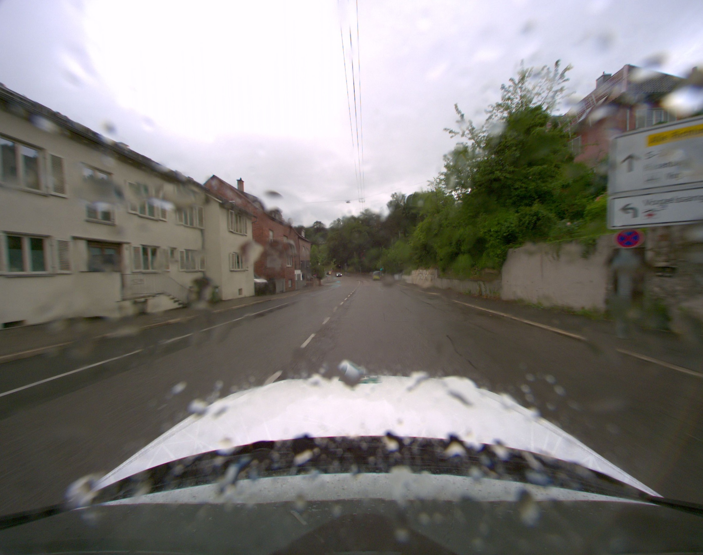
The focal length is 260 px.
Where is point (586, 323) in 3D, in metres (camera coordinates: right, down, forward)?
(6.46, 1.32, 7.38)

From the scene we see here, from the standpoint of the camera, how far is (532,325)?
7798mm

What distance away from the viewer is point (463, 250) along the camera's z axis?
18675mm

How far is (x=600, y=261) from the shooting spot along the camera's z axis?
8.21 metres

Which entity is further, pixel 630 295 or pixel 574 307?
pixel 574 307

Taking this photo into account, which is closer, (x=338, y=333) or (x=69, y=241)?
(x=338, y=333)

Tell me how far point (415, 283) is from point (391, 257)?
23.6 metres

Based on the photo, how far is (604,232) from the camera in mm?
7495

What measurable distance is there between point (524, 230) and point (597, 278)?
4.10 meters

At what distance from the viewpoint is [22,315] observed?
8.04 metres

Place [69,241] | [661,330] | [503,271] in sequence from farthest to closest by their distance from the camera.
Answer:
1. [503,271]
2. [69,241]
3. [661,330]

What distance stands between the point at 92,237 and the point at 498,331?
14497 mm

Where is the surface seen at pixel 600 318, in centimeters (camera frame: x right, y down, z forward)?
(737, 128, 794)

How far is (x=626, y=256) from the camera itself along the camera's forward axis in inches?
296

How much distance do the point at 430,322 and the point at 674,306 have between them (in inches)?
222

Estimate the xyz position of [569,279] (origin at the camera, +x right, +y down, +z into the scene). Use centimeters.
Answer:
(765, 12, 942)

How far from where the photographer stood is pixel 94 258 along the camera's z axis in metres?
9.81

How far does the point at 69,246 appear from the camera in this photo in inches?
367

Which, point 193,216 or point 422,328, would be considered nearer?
point 422,328

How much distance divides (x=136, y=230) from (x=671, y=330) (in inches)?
740

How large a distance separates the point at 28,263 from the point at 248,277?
12.7 m

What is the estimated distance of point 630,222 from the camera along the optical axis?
557cm

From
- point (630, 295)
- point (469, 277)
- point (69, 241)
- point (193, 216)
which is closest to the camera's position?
point (630, 295)
